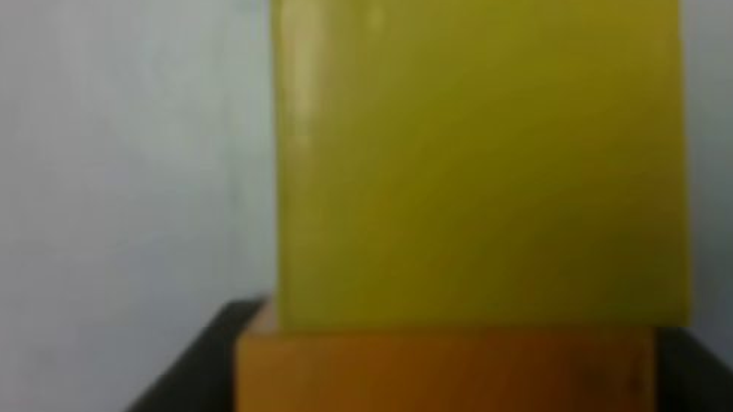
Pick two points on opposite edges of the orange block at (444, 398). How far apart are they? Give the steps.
Real size ≈ 4.2 cm
Edges: (236, 398), (654, 398)
Size in the image = 654 - 236 = 418 px
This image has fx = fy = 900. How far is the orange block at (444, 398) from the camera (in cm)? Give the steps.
Distance from the camera = focal length · real size / size in the image = 900 · 4.2 / 418 = 9.0 cm
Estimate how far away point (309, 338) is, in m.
0.091
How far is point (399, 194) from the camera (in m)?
0.093
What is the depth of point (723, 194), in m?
0.122
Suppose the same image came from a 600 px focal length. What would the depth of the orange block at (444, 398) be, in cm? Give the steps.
Distance from the camera = focal length · real size / size in the image = 600 · 4.2 / 418 = 6.0 cm
